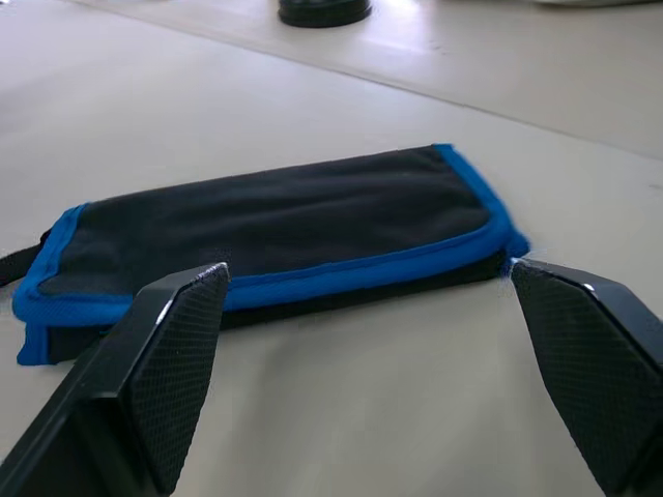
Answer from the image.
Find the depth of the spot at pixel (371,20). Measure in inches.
Depth: 14.6 inches.
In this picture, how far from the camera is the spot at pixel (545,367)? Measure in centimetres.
That's 8.6 centimetres.
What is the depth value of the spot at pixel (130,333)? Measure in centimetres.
6.4 centimetres from the camera.
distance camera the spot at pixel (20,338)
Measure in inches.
6.0 inches or so.
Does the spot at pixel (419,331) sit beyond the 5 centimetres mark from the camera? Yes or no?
yes
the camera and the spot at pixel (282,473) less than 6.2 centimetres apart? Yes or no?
no
